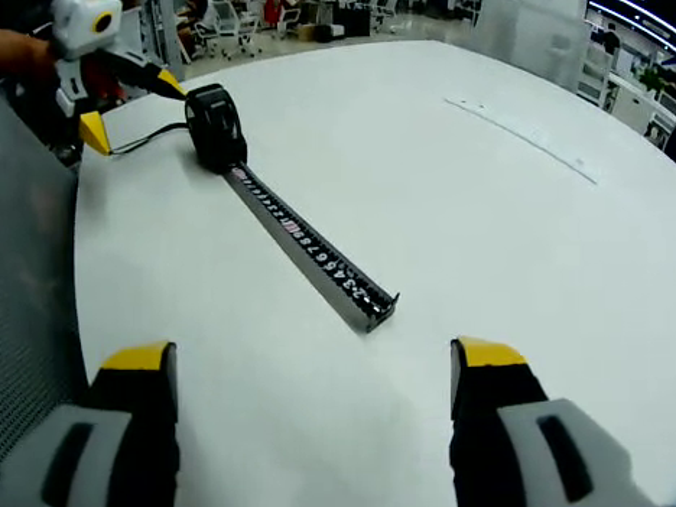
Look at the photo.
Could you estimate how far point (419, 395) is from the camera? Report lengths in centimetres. About 16.4 centimetres
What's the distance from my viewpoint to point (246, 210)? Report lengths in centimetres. About 26.5 centimetres
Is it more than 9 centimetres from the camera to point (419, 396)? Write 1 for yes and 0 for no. 1
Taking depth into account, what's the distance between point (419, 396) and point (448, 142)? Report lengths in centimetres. About 31.4 centimetres
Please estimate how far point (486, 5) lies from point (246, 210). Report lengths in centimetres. About 117.0 centimetres
